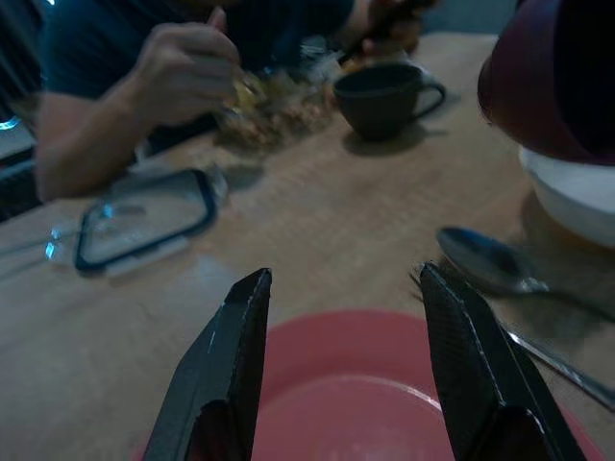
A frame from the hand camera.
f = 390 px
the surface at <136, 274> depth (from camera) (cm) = 34.3
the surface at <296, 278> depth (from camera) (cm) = 29.6
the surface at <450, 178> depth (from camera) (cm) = 35.8
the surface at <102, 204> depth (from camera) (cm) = 45.8
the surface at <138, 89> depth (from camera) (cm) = 39.1
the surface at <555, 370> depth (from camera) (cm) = 20.4
